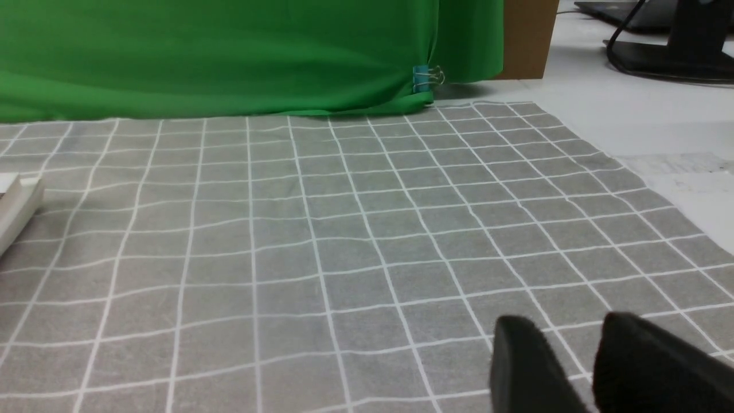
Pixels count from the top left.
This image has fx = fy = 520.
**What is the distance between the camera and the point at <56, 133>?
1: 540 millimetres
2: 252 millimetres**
1

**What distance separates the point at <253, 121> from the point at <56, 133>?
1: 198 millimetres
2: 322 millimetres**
1

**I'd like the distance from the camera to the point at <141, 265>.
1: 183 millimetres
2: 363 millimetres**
2

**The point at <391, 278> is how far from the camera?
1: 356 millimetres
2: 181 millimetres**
1

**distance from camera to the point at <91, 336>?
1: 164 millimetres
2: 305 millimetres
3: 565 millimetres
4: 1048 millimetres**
2

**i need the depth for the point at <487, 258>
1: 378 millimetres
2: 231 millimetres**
1

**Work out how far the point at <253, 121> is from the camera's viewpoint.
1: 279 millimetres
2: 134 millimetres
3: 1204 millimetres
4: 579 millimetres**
4

